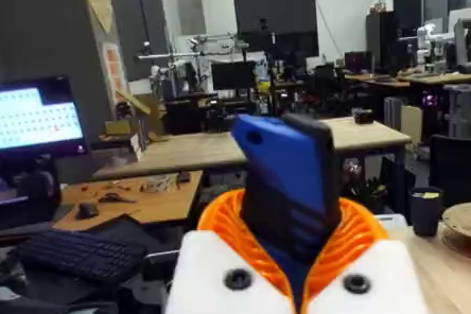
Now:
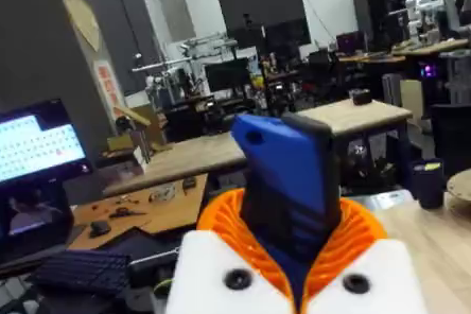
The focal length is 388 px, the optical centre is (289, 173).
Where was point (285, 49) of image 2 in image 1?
[293, 58]
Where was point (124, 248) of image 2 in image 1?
[112, 234]
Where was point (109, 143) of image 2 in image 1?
[107, 127]
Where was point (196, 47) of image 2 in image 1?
[205, 43]
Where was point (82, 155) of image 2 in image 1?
[79, 135]
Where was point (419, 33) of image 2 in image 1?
[426, 62]
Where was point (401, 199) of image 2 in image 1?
[395, 223]
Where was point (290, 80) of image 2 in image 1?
[294, 89]
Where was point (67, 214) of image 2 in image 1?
[55, 192]
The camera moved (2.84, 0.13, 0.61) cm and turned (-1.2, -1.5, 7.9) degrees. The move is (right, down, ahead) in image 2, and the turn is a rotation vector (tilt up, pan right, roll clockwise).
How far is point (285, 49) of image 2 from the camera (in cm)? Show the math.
Same point in image 1: (293, 58)
Lens distortion: small
Without the rotation = (293, 58) rotated by (1.2, 1.5, -7.9) degrees = (287, 49)
Parallax in x = 287 - 285 = 2 px, too small to triangulate
Depth ~ 615.5 cm
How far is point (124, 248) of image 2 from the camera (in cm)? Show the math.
Same point in image 1: (112, 234)
Lens distortion: small
Without the rotation = (112, 234) rotated by (1.2, 1.5, -7.9) degrees = (134, 248)
Parallax in x = 134 - 124 = 10 px
Pixels from centre = 134 - 289 = -155 px
Depth = (focal length * move right - pixels from centre * move ahead) / parallax = (388 * 2.84 - (-155) * 0.61) / 10 = (1101.92 - (-94.55)) / 10 = 1196.47 / 10 = 119.6 cm
